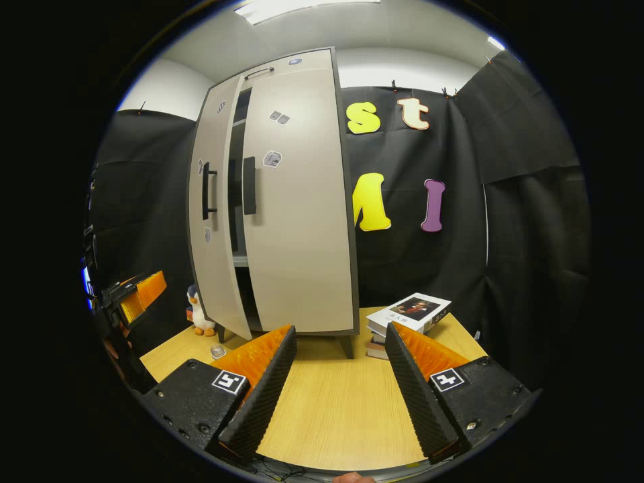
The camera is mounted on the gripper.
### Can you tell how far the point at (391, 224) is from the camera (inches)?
34.3 in

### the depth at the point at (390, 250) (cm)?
88.5 cm

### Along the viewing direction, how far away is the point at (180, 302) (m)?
0.728 m

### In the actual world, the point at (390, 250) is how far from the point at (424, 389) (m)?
0.871 m

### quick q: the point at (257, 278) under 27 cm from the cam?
no

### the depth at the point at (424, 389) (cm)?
5.5 cm

